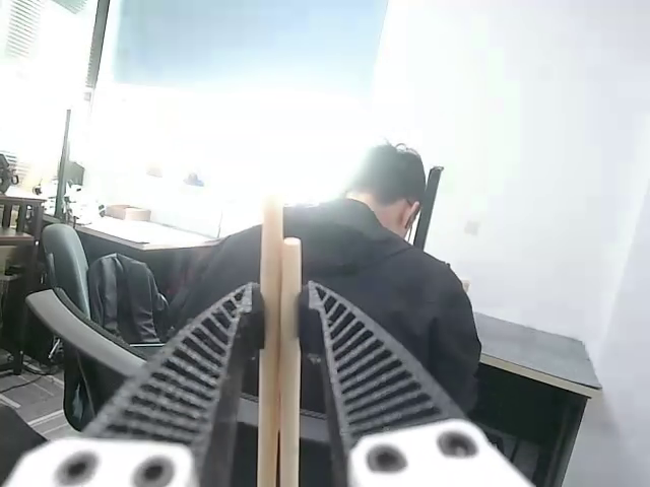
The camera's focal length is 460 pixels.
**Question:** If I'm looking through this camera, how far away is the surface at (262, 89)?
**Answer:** roughly 228 centimeters

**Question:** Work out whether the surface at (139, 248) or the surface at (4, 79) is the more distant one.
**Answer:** the surface at (4, 79)

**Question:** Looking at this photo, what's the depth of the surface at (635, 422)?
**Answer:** roughly 159 centimeters

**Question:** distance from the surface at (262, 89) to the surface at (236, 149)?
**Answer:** roughly 32 centimeters

